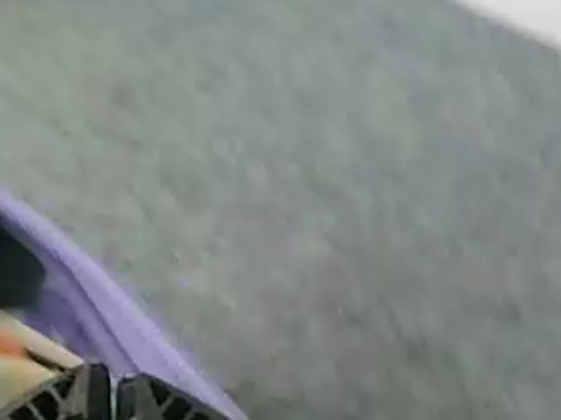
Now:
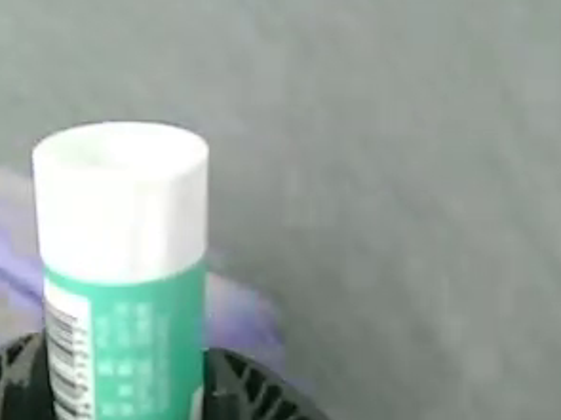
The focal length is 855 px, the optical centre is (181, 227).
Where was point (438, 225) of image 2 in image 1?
[476, 404]
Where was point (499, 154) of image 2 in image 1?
[545, 337]
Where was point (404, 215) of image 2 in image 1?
[439, 388]
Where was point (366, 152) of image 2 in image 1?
[401, 316]
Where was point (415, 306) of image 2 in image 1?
out of view
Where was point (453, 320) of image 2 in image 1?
out of view
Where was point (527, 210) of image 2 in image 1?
out of view
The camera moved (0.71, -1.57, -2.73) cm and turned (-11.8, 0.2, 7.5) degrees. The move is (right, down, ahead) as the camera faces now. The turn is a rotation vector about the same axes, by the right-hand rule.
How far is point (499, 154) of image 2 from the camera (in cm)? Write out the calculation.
Match in image 1: (545, 337)
Lens distortion: small
Corrected for the turn = (545, 337) rotated by (11.8, -0.2, -7.5) degrees = (541, 112)
Disparity in x = 541 - 499 = 42 px
Pixels from centre = 541 - 181 = 360 px
Depth = (focal length * move right - pixels from centre * move ahead) / disparity = (855 * 0.71 - 360 * (-2.73)) / 42 = (607.05 - (-982.8)) / 42 = 1589.85 / 42 = 37.9 cm
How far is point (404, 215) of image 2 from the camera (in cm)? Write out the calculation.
Match in image 1: (439, 388)
Lens distortion: small
Corrected for the turn = (439, 388) rotated by (11.8, -0.2, -7.5) degrees = (439, 176)
Disparity in y = 176 - 215 = -39 px
Pixels from centre = 176 - 227 = -51 px
Depth = (focal length * move down - pixels from centre * move ahead) / disparity = (855 * (-1.57) - (-51) * (-2.73)) / (-39) = (-1342.35 - 139.23) / (-39) = -1481.58 / (-39) = 38.0 cm
